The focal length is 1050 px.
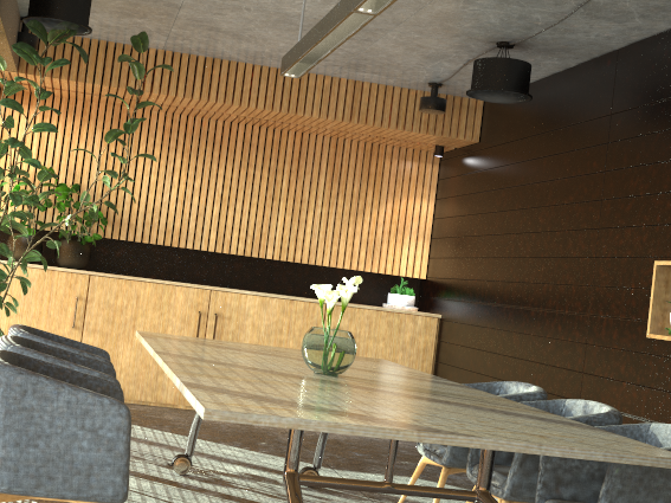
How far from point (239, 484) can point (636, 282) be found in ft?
10.2

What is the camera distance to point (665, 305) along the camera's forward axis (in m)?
6.92

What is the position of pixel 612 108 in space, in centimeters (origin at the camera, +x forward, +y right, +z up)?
(823, 210, 110)

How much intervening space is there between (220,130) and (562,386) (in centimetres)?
479

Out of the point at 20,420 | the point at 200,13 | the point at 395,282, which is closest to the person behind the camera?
the point at 20,420

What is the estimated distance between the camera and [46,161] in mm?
10852

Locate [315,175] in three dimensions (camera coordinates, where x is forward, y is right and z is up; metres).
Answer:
(11.57, -0.23, 0.83)

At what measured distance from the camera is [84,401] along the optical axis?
4105 mm

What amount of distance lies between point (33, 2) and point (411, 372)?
3.77 m

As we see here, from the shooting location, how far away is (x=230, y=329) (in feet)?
35.1

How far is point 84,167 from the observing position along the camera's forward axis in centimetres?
1095

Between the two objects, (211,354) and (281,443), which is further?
(281,443)

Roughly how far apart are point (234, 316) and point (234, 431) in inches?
60.4

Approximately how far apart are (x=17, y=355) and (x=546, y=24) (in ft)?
15.9

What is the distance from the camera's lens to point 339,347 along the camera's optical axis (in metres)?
5.50

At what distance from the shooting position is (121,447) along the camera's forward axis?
4.14 m

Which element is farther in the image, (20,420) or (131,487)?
(131,487)

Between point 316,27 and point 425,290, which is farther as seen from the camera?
point 425,290

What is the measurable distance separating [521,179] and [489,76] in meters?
1.69

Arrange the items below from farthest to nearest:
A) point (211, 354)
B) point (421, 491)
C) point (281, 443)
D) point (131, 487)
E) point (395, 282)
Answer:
point (395, 282)
point (281, 443)
point (131, 487)
point (211, 354)
point (421, 491)

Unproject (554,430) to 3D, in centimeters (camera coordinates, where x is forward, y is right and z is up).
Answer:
(432, 87, -72)

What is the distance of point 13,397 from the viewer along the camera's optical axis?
13.3 ft

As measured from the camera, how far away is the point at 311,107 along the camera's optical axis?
1040 cm
